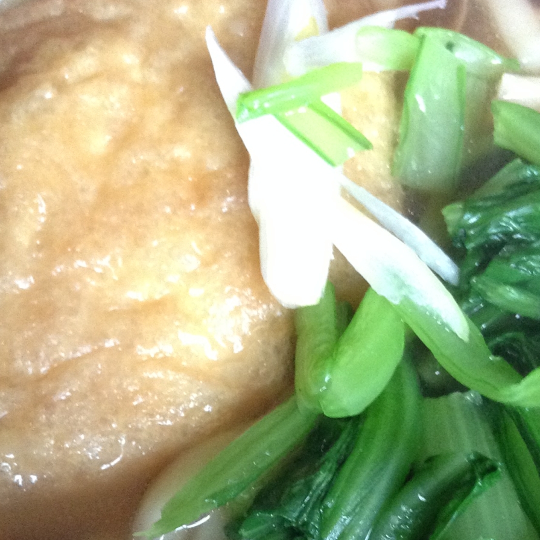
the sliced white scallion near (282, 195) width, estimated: 1.3 centimeters
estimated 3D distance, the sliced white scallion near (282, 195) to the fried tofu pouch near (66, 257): 3.3 centimeters
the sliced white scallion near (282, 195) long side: 4.3 centimeters
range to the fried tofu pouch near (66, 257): 20.1 centimeters
